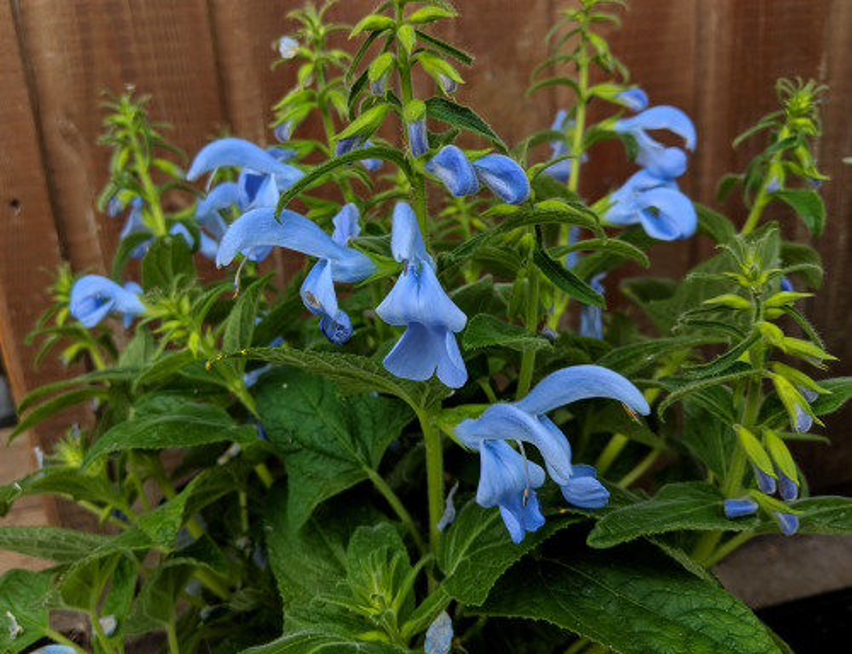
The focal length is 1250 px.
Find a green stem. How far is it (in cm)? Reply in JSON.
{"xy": [433, 476], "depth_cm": 34.9}
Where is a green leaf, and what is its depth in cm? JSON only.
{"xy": [355, 373], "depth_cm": 31.3}
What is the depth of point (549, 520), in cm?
34.2
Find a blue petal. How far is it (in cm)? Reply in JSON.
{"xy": [292, 240], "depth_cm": 32.1}
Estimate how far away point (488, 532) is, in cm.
34.7
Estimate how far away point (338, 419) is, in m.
0.385
